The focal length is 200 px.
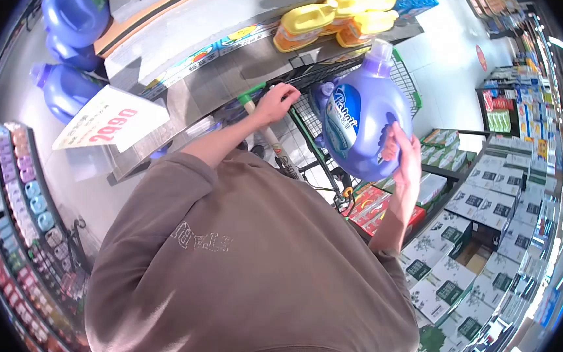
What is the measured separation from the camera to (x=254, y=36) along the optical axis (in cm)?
51.0

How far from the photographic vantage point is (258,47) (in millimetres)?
546

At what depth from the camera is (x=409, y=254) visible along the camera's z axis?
2.562 ft

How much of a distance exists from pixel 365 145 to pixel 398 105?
0.113 meters

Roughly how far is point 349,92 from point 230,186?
0.293 meters

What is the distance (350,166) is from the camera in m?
0.429

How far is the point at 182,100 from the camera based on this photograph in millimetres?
537

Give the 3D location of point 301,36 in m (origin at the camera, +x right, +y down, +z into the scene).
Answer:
(0.054, -0.384, 0.460)

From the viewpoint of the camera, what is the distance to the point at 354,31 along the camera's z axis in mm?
479

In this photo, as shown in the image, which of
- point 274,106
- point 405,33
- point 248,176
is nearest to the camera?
point 248,176

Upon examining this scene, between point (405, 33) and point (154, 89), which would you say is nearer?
point (154, 89)

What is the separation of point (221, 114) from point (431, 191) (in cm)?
131.5

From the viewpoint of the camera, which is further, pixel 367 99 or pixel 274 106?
pixel 274 106

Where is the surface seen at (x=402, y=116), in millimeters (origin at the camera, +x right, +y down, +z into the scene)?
(207, -101, 290)

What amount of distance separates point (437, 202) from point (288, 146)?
3.764 ft

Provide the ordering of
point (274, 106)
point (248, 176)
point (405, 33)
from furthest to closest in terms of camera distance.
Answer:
point (405, 33) > point (274, 106) > point (248, 176)

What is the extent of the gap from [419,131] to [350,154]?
5.631ft

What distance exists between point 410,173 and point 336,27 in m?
0.532

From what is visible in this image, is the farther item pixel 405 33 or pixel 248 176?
pixel 405 33

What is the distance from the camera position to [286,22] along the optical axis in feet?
1.318

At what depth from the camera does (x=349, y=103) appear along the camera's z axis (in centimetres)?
37.0

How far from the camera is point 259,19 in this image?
1.302ft

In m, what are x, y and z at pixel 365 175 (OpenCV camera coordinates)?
(0.180, 0.000, 0.410)
